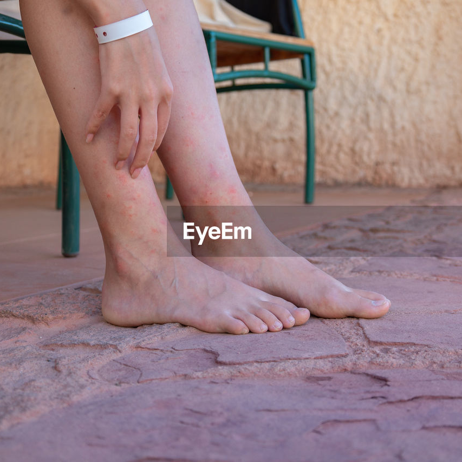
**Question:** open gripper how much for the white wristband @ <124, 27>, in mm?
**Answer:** Around 17 mm.

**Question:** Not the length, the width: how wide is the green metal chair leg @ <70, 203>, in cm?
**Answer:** Around 3 cm.

